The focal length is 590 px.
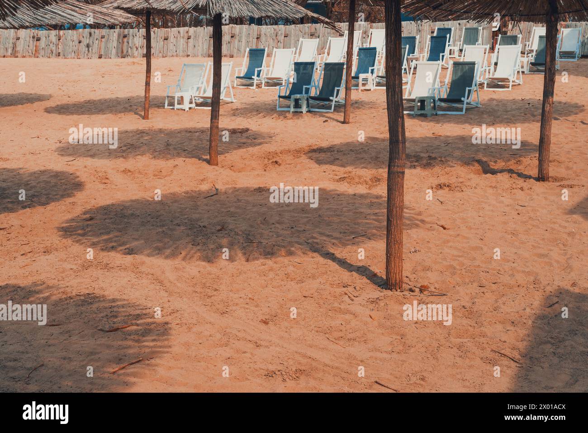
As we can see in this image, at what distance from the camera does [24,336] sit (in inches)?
174

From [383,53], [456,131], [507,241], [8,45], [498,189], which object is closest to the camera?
[507,241]

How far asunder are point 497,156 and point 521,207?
2258mm

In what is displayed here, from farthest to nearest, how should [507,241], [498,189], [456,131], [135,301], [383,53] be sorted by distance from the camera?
[383,53] → [456,131] → [498,189] → [507,241] → [135,301]

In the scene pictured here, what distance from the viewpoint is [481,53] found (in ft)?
49.5

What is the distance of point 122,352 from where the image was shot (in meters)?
4.20

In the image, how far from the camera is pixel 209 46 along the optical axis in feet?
74.2

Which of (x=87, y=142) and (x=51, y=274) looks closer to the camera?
(x=51, y=274)

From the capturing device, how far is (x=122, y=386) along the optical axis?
12.2 feet

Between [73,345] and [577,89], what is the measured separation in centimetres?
1333

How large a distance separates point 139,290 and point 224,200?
9.30 feet

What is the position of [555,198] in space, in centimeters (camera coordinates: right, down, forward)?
(342, -23, 769)

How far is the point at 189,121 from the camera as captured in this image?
1288cm

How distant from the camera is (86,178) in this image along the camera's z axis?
9.16 metres

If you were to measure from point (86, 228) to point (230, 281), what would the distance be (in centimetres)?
247

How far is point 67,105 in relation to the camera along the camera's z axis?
15156 millimetres

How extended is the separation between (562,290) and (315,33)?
1821cm

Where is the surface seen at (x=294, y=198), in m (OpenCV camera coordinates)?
(0.01, -0.25, 8.01)

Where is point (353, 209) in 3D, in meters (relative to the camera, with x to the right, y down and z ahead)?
(0.75, -0.08, 7.46)

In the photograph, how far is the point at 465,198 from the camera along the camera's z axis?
782cm

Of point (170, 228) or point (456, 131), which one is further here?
point (456, 131)

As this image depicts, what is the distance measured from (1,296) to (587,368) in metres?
4.79

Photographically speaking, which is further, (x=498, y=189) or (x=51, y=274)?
(x=498, y=189)
